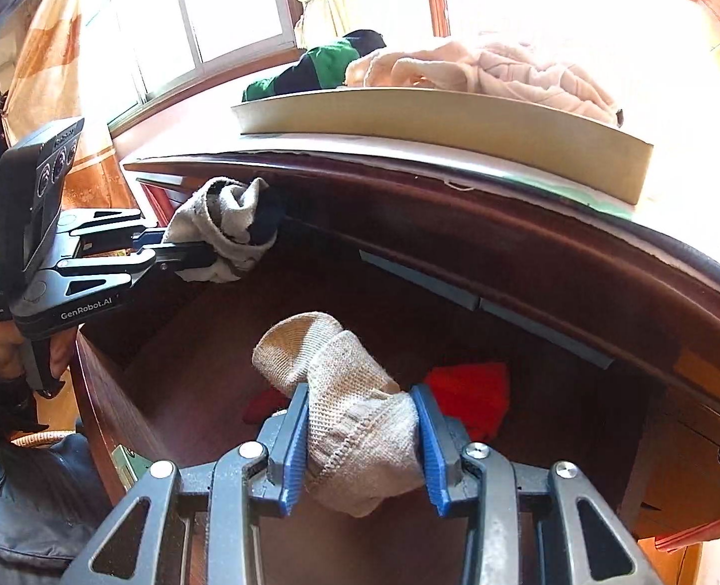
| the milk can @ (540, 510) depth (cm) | no milk can in view |
| depth reading for the beige sock roll @ (353, 408) (cm) | 9.8 |
| camera range to pixel (171, 388) (cm) | 23.6 |
